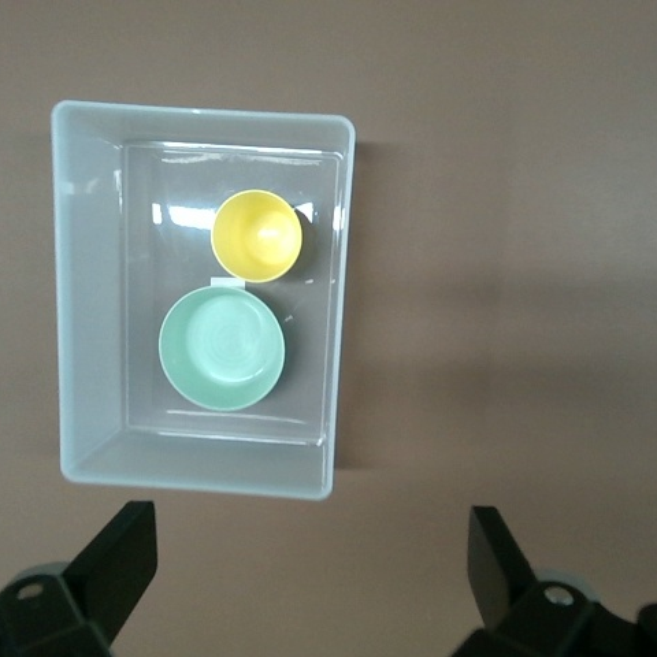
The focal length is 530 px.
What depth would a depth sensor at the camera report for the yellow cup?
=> Roughly 52.5 centimetres.
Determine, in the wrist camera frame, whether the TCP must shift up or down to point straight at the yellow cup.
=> Up.
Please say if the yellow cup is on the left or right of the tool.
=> Left.
